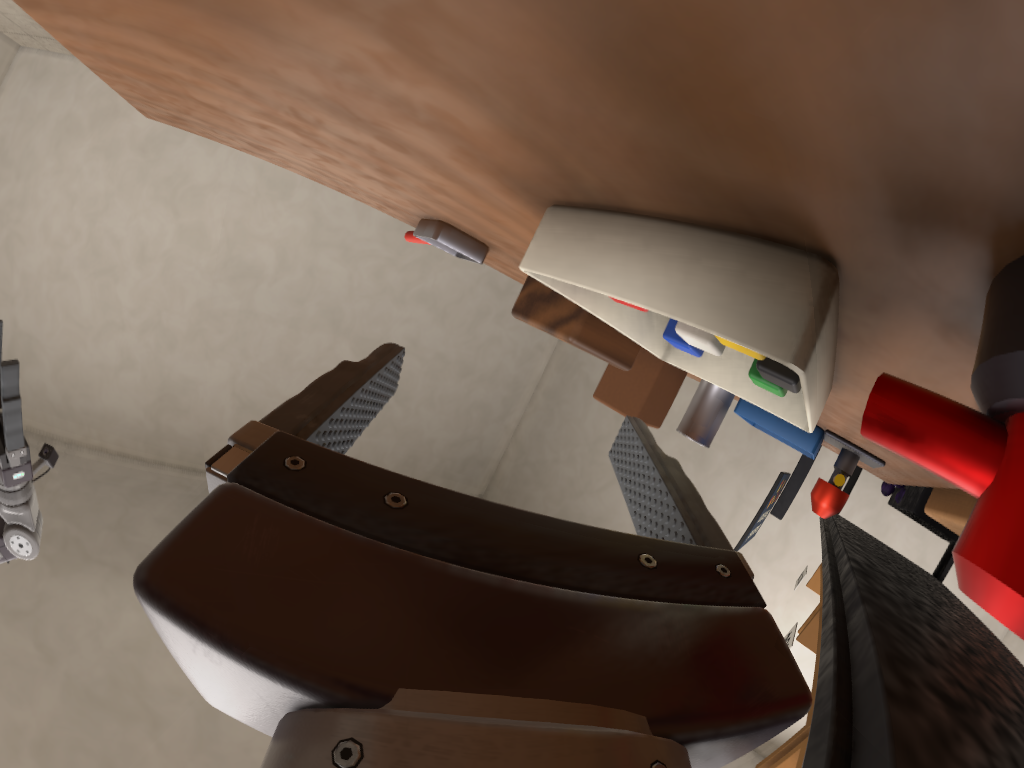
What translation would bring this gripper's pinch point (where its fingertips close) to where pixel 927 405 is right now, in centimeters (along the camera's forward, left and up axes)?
(-13.4, -9.4, 0.5)

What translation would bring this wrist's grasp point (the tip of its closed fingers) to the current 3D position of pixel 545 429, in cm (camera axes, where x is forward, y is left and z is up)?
(556.5, -50.0, -66.9)

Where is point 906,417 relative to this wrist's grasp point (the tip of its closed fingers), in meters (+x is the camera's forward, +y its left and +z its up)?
(-0.130, -0.090, 0.002)

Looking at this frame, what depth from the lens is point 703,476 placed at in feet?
12.942

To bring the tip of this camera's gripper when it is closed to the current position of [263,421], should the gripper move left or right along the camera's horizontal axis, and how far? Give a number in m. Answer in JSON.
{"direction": "left", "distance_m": 0.065}

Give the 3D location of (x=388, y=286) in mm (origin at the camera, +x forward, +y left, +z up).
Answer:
(4036, 1359, 1073)

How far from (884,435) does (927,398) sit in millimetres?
15

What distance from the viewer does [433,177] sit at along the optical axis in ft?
0.712

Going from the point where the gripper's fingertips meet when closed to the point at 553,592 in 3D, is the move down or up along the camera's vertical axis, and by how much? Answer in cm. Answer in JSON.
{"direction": "down", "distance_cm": 2.4}

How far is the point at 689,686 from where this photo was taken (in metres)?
0.041

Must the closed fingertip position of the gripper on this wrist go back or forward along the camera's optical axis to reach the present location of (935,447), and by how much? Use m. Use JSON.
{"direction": "back", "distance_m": 0.138}

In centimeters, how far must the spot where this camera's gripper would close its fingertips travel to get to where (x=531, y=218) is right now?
11.9

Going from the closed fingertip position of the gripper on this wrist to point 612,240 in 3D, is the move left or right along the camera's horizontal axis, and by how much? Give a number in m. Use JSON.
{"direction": "right", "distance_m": 0.041}

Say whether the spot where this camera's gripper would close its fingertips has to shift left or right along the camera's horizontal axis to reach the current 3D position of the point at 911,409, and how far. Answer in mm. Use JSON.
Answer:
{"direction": "right", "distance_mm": 91}

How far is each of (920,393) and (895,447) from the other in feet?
0.047

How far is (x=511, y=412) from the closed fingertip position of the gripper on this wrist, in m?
5.807

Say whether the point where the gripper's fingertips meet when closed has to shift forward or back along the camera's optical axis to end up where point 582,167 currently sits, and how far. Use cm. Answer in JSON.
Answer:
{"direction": "back", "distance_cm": 6.1}

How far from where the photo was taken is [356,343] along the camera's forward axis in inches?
160.49

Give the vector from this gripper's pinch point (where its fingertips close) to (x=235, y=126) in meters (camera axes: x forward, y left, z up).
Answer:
(0.030, 0.231, 0.225)

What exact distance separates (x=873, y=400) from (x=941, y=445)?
0.072 feet
